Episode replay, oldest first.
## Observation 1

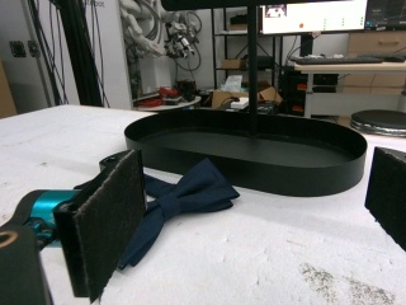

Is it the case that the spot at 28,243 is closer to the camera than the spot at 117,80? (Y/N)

Y

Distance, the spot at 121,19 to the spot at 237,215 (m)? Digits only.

2.56

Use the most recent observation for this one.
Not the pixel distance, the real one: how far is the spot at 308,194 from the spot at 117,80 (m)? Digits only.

2.43

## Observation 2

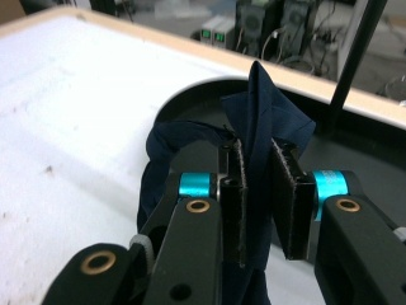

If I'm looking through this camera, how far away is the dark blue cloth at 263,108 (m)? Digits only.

0.10

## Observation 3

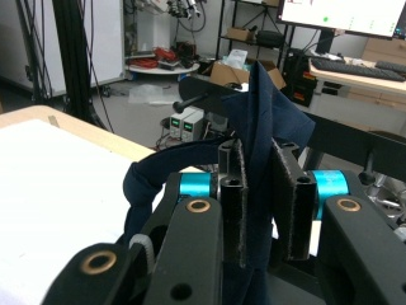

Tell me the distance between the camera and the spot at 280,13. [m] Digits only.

1.41

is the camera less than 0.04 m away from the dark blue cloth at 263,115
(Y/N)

N

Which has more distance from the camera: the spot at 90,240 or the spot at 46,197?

spot at 46,197

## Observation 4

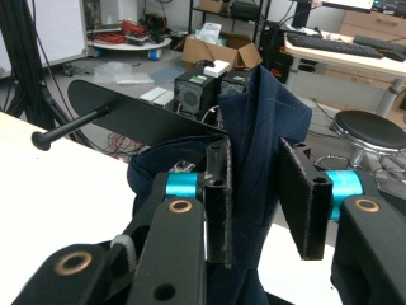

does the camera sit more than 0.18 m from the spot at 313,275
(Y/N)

Y

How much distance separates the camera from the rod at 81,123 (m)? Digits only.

0.14

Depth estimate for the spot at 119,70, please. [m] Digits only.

2.31

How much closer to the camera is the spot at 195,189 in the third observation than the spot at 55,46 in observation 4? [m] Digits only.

1.90

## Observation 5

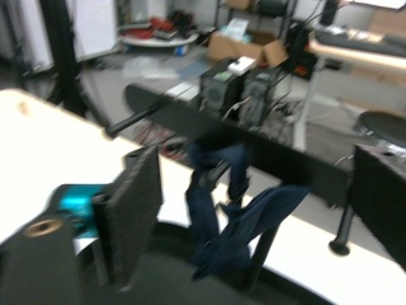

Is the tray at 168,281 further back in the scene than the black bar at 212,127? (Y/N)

Y

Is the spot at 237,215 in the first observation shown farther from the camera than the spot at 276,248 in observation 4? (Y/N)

N

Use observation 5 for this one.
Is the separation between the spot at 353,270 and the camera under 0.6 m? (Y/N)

Y

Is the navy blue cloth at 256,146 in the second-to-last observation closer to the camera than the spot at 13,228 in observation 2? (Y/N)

Y

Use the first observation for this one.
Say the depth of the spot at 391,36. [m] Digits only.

1.96

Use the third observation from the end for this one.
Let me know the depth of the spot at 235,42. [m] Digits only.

3.07

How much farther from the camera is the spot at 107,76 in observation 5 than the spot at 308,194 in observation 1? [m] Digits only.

1.90

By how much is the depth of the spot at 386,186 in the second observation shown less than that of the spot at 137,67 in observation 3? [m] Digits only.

2.40

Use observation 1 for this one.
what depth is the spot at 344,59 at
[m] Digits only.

1.38

